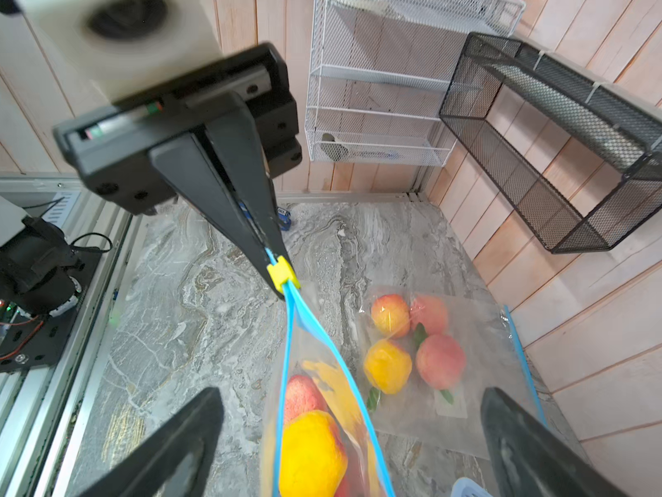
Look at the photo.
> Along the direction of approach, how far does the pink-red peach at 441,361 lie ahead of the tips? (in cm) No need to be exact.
25
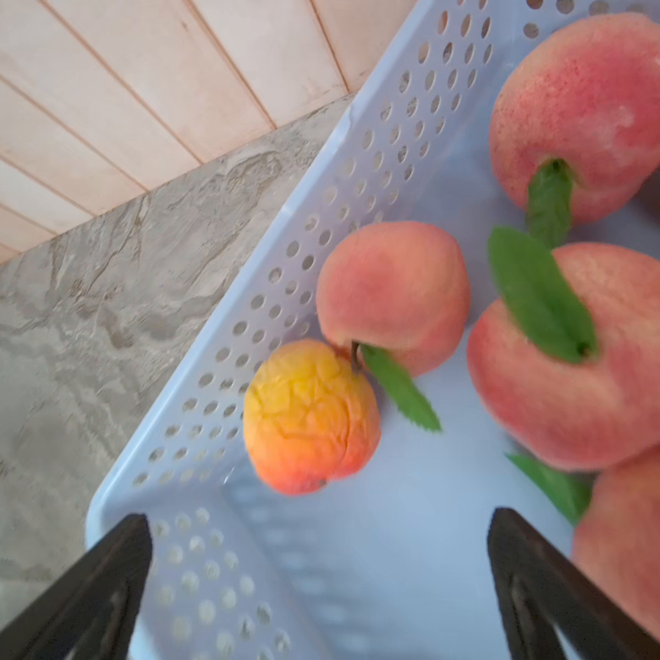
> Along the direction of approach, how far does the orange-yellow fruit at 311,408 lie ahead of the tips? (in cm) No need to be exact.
7
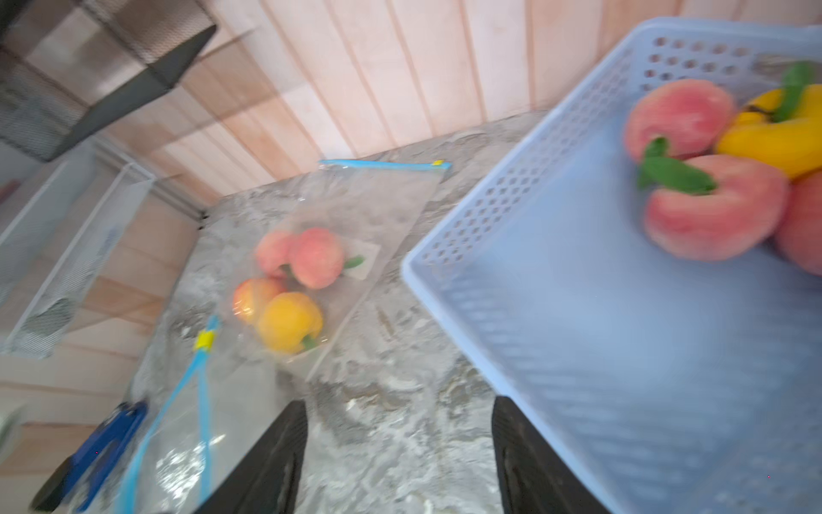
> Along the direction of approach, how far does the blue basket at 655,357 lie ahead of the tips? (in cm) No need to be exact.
11
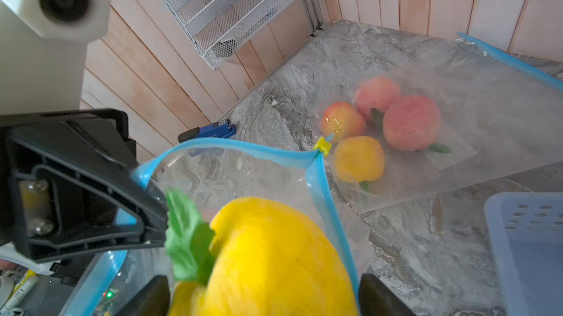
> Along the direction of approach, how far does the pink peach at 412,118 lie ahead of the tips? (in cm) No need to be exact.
26
